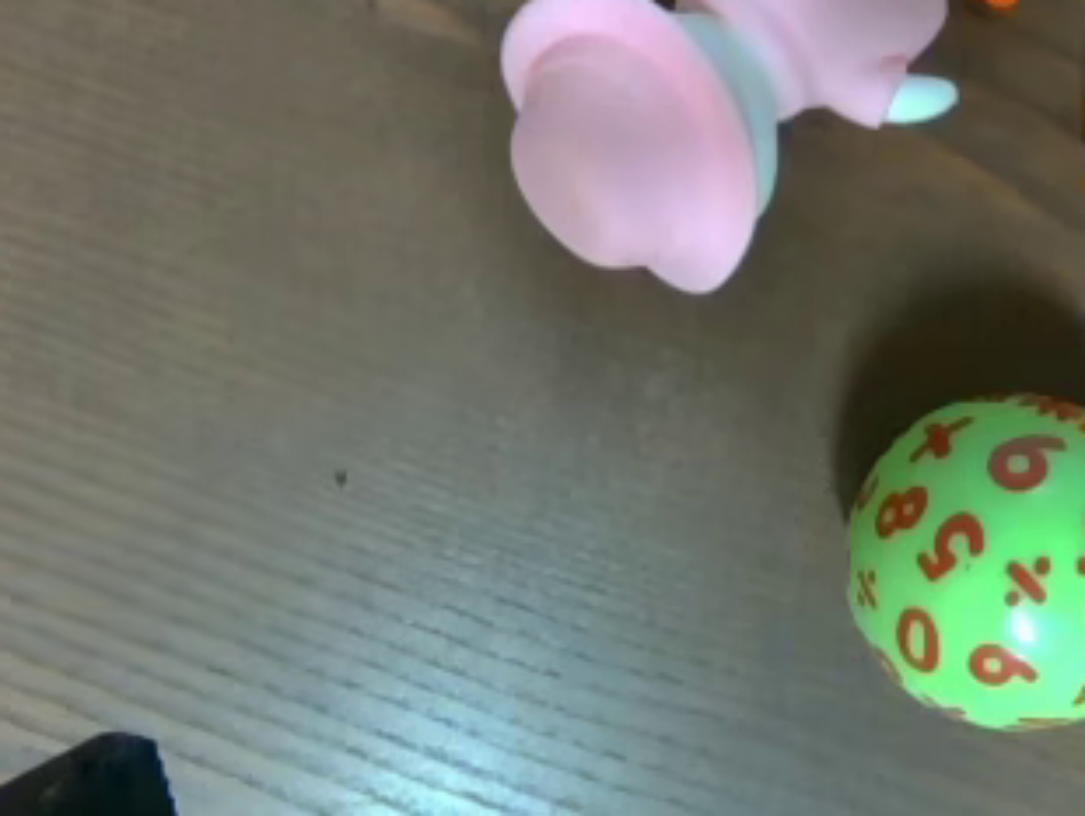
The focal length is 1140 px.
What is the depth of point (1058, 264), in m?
0.267
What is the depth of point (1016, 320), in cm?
26.7
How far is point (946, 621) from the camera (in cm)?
20.7
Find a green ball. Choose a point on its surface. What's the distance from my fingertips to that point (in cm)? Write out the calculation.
Where the fingertips would meet: at (676, 799), depth ≈ 9.5 cm
Green ball: at (1013, 534), depth ≈ 20.2 cm
Ahead = object depth - fingertip depth = 20.2 - 9.5 = 10.7 cm
Right of the fingertips ≈ 5.9 cm
Down from the fingertips ≈ -0.9 cm
Distance = sqrt(ahead^2 + right^2 + down^2) = sqrt(10.7^2 + 5.9^2 + (-0.9)^2) = 12.3 cm
